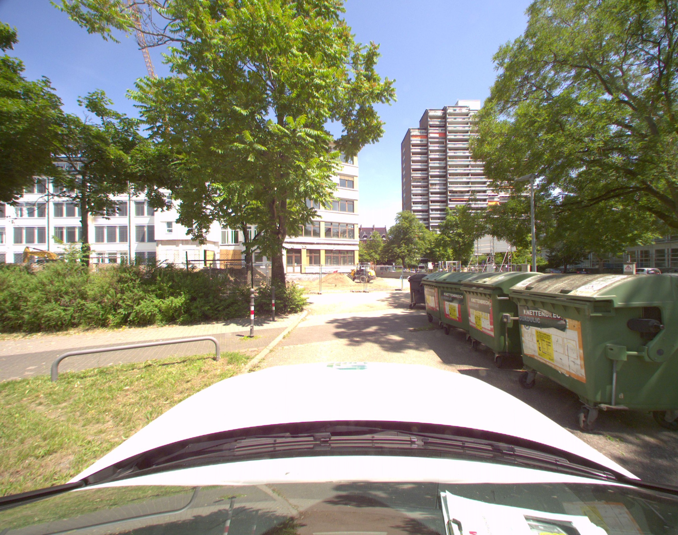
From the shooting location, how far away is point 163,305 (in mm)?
7226

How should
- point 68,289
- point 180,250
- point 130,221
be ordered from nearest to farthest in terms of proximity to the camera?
point 68,289
point 180,250
point 130,221

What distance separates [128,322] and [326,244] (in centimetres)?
3168

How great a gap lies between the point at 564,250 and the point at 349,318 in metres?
47.2

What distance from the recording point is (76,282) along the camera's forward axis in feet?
22.2

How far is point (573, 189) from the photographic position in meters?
11.5

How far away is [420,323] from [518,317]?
412cm

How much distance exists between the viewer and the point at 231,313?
803cm

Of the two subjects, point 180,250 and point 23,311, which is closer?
point 23,311

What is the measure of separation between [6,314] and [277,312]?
665 cm

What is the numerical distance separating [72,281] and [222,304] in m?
3.67

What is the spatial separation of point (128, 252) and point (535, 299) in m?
52.7

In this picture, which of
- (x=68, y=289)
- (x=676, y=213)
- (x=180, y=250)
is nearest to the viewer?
(x=68, y=289)

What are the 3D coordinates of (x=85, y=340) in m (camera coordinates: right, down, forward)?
(-5.74, 1.63, 5.63)

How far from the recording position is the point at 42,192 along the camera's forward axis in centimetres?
755

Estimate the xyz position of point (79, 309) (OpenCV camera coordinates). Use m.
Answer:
(-7.09, 1.16, 6.82)

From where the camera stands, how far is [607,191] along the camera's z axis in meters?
12.4

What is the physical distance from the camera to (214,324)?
7.19 m

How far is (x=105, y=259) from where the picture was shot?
134ft

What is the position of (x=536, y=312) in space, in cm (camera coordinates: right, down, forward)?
(224, 53, 294)

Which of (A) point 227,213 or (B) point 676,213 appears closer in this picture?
(A) point 227,213

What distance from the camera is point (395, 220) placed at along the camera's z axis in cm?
5133

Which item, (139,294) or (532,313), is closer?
(532,313)
